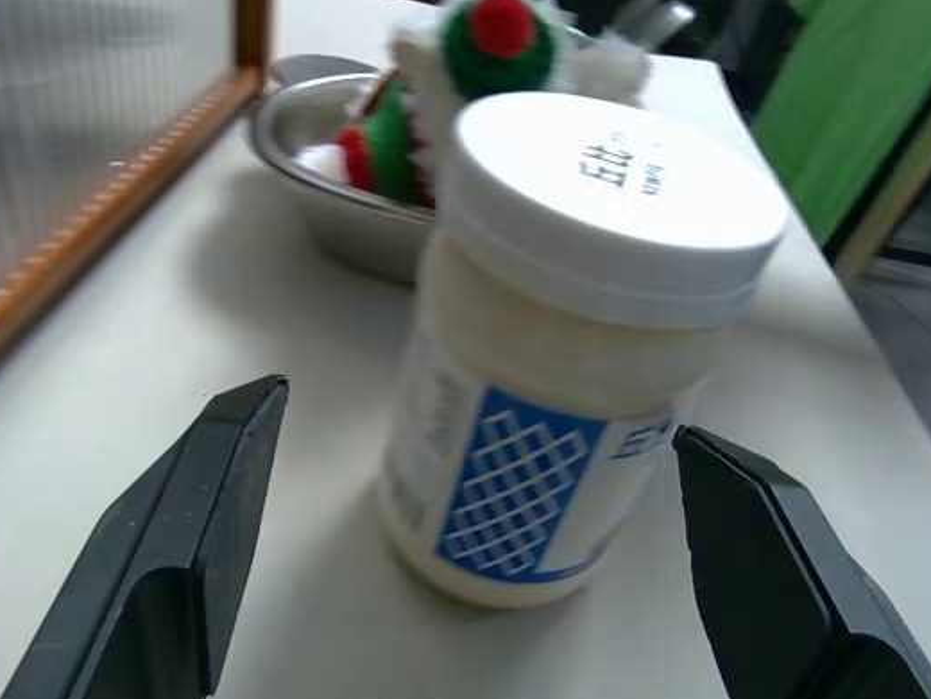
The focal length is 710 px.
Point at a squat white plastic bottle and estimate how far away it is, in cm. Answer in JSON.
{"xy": [604, 237], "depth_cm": 10.5}
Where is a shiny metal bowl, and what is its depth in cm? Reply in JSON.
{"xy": [376, 233], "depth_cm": 23.4}
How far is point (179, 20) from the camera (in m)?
0.275
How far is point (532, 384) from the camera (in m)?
0.123
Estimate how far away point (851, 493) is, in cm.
21.6
